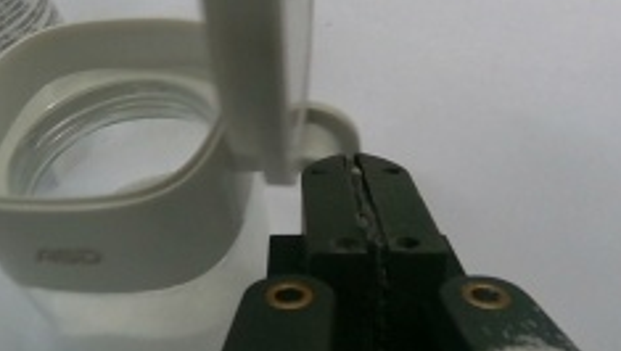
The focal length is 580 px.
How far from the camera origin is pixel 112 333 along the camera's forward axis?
0.22 metres

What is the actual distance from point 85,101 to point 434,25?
0.739 feet

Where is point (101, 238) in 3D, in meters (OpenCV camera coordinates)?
(-0.049, 0.015, 0.133)

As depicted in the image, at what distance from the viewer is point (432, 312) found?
0.07 metres

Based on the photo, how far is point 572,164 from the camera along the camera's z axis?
26.0cm

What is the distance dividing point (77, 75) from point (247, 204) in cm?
7.3

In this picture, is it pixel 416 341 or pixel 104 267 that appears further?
pixel 104 267

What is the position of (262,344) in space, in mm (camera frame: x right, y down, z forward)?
(-5, 19, 63)

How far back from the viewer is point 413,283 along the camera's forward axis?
0.257ft

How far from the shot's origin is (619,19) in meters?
0.33

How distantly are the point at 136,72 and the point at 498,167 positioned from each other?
165 mm

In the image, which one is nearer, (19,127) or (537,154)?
(19,127)

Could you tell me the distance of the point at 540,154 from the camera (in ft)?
0.87

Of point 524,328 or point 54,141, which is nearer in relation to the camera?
point 524,328

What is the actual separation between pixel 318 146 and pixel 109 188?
0.14m

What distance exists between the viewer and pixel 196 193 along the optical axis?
134 millimetres

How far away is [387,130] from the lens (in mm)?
283
